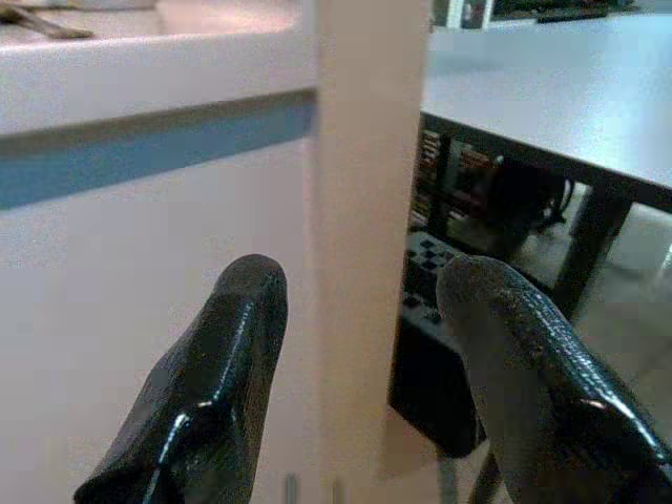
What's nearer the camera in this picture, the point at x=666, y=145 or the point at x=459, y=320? The point at x=459, y=320
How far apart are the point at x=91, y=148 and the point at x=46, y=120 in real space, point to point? 3.2cm
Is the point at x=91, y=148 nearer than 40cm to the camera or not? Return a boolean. True
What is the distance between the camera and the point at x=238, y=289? 8.3cm
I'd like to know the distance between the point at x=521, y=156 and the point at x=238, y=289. 32.2cm
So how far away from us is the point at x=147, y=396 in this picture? 6.2cm
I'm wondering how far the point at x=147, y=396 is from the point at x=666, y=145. 40.4cm
